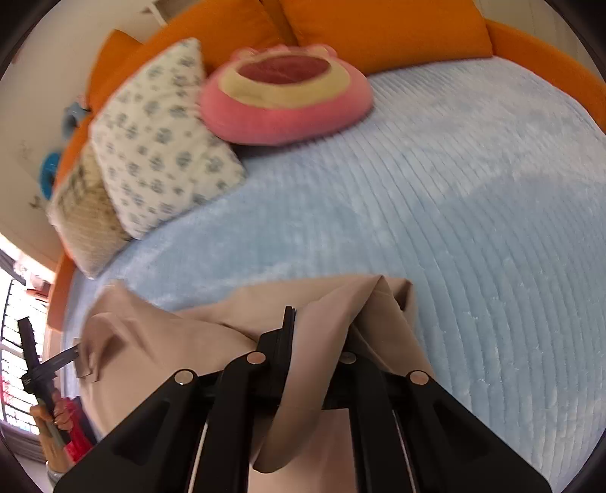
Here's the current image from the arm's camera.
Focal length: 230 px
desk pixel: desk not found
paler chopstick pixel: not in this picture
